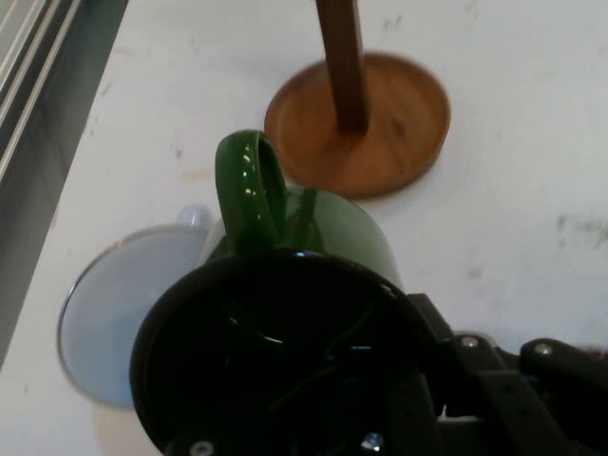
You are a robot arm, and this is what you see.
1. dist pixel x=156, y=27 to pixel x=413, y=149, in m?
about 0.338 meters
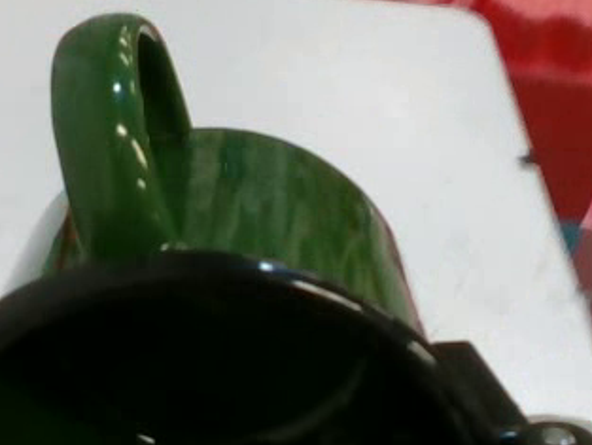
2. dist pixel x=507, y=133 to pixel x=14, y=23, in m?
about 0.337 meters
